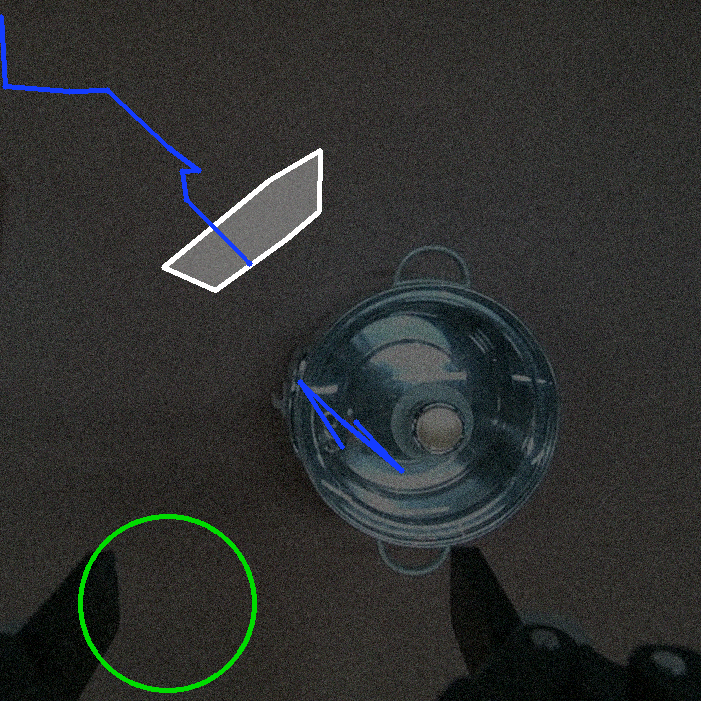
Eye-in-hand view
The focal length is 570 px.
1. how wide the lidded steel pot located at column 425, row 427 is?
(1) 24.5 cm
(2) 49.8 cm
1
